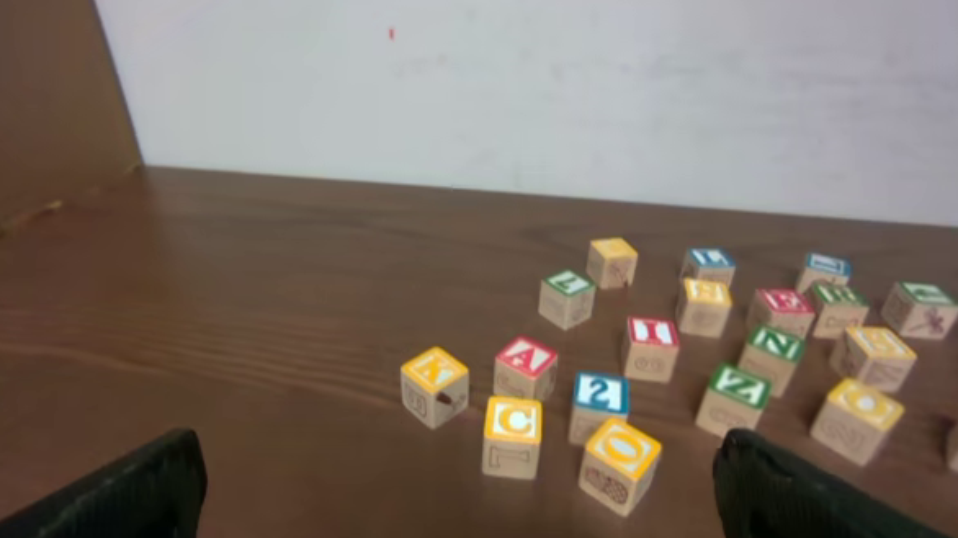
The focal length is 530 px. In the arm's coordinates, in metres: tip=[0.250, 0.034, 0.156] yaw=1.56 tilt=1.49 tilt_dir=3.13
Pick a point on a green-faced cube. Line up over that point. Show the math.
Green-faced cube: at (739, 391)
Where the gripper would land: below the image
Gap right in the image ≈ 0.165 m
Gap up in the image ≈ 0.160 m
Image right, in the arm's axes = (cos(yaw), sin(yaw)) = (cos(1.56), sin(1.56)) = (0.011, 1.000)
Image up, in the arm's axes = (-sin(yaw), cos(yaw)) = (-1.000, 0.011)
Move = gap right · image right + gap up · image up = 0.165 · (0.011, 1.000) + 0.160 · (-1.000, 0.011) = (-0.158, 0.167) m
Goal = tip + move = (0.250, 0.034) + (-0.158, 0.167) = (0.092, 0.201) m
Length of the move = √((-0.158)² + 0.167²) = 0.230 m
Lined up before the move (within 0.02 m)? 0.230 ≥ 0.02, so no
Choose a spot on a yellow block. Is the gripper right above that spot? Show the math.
Yellow block: at (860, 399)
Where the gripper would land: below the image
Gap right in the image ≈ 0.231 m
Gap up in the image ≈ 0.154 m
Image right, in the arm's axes = (cos(yaw), sin(yaw)) = (cos(1.56), sin(1.56)) = (0.011, 1.000)
Image up, in the arm's axes = (-sin(yaw), cos(yaw)) = (-1.000, 0.011)
Move = gap right · image right + gap up · image up = 0.231 · (0.011, 1.000) + 0.154 · (-1.000, 0.011) = (-0.151, 0.233) m
Goal = tip + move = (0.250, 0.034) + (-0.151, 0.233) = (0.099, 0.267) m
Length of the move = √((-0.151)² + 0.233²) = 0.278 m
Lined up (within 0.02 m)? 0.278 ≥ 0.02, so no
